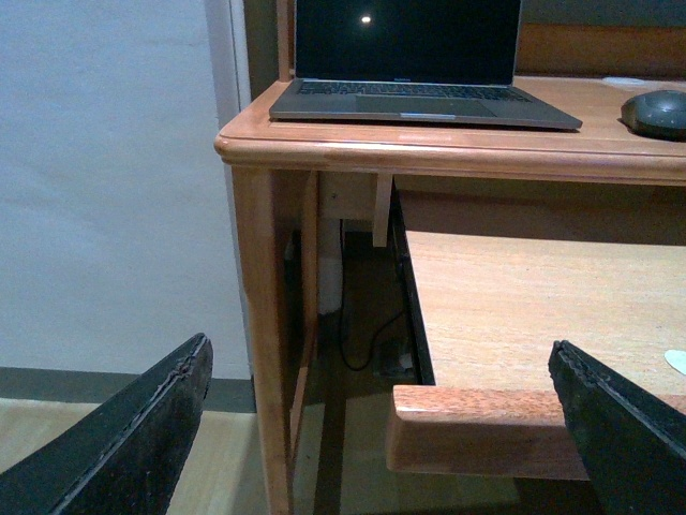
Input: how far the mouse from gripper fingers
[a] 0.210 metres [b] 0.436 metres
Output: [b] 0.436 metres
